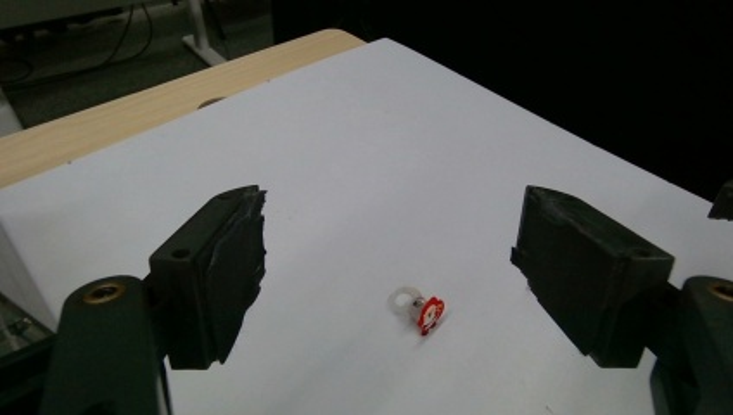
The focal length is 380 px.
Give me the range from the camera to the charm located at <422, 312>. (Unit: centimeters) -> Around 23.0 centimeters.
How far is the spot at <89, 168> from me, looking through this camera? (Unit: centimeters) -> 30.1 centimeters, roughly.
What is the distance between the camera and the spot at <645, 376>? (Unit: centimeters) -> 23.9 centimeters or so.
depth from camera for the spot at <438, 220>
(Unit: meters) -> Roughly 0.307 meters.
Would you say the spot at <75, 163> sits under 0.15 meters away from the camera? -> Nope.
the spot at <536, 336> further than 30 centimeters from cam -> Nope.
